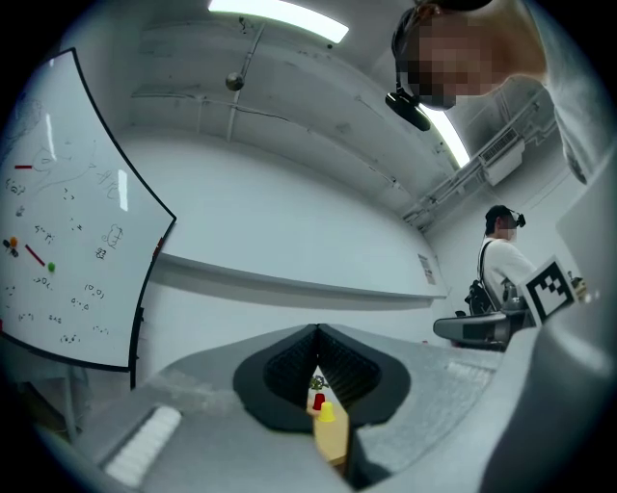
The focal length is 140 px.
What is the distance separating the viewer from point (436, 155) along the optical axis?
1625 mm

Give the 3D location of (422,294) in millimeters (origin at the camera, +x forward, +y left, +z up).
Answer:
(1618, -1451, -573)

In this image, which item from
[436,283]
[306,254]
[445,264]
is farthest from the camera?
[445,264]

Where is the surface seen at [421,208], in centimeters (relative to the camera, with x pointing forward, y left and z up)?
(229.5, -203.3, 80.3)

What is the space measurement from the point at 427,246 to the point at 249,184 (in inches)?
131.40

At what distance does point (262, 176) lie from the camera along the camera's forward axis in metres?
1.293

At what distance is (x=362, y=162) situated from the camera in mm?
1625

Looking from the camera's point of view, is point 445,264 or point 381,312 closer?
point 381,312

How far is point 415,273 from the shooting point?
1.745m

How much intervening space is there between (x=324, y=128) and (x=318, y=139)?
0.254 m

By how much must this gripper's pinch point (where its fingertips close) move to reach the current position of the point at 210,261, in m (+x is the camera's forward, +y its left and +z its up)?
(0.628, 0.602, -0.007)

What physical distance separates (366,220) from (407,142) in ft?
4.385

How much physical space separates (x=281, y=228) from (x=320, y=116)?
1.527 metres

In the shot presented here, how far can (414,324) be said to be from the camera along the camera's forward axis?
1.498 meters

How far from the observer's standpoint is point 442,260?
2.384 meters

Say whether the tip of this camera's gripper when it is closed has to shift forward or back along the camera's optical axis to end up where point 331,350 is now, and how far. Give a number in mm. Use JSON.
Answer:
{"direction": "back", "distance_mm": 22}

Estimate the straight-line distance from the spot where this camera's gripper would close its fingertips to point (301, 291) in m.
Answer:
1.022

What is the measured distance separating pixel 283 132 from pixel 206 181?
1.081 meters

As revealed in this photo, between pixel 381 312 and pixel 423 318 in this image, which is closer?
pixel 381 312

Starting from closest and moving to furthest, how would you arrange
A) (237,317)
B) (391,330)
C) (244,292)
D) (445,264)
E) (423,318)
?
(237,317), (244,292), (391,330), (423,318), (445,264)

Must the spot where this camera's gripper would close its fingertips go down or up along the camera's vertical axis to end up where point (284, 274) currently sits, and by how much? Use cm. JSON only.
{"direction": "down", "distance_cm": 10.1}

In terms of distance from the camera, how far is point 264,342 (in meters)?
0.078

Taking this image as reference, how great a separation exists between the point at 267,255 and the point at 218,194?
2.096ft

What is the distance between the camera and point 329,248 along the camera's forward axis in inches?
47.85

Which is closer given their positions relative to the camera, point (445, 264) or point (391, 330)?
point (391, 330)

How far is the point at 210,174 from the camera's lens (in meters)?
1.018

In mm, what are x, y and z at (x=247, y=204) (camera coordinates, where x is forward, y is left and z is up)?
(1048, 516, 365)
